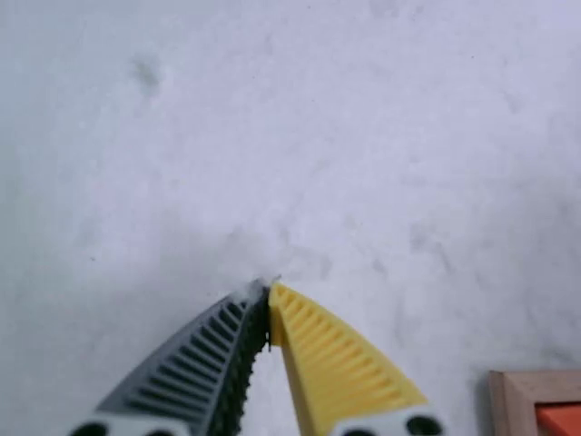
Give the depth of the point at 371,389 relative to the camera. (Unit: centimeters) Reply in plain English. Seen from the camera, the point at 371,389 lies at a depth of 8.4 centimeters.
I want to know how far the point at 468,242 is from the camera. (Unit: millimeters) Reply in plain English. From the viewpoint of this photo, the point at 468,242 is 155 millimeters away.
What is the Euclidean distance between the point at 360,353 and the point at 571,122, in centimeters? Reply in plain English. The estimated distance from the point at 571,122 to the point at 360,353 is 14.8 centimeters.
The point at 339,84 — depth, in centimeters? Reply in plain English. The camera sees the point at 339,84 at a depth of 17.1 centimeters.
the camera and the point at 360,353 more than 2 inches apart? yes
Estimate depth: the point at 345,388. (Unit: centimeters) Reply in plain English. Seen from the camera, the point at 345,388 lies at a depth of 8.4 centimeters.
